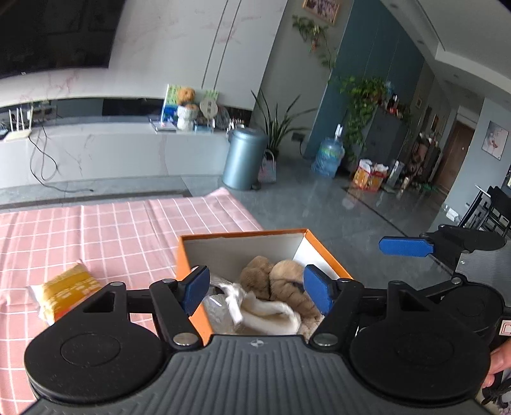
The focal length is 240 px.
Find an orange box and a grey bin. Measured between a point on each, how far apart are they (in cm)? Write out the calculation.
Orange box: at (226, 254), depth ≈ 34.5 cm
Grey bin: at (249, 143), depth ≈ 150.1 cm
Offset in the image plane ≈ 51.3 cm
Depth offset = 150.1 − 34.5 = 115.6 cm
Distance = √(offset in the image plane² + depth offset²) = √(51.3² + 115.6²) = 126.5 cm
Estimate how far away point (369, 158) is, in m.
2.64
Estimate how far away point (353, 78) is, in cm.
199.1
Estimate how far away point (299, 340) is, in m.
0.06
